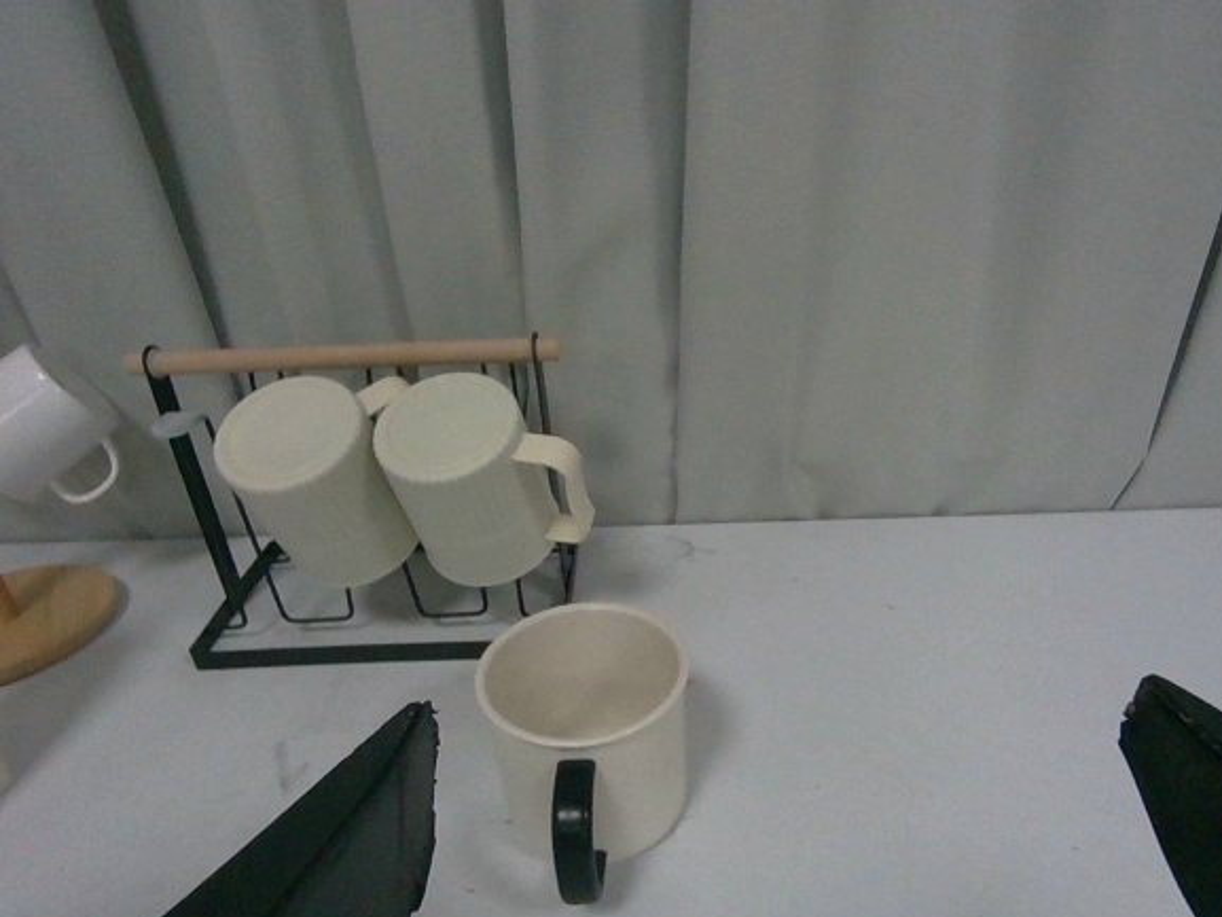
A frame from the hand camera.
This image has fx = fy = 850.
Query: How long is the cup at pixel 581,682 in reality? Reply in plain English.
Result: Measured along its longest side, the cup at pixel 581,682 is about 119 millimeters.
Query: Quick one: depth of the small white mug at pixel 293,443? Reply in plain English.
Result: From the lens, the small white mug at pixel 293,443 is about 414 millimeters away.
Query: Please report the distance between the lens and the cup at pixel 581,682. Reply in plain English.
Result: Measured from the camera, the cup at pixel 581,682 is 433 millimeters away.
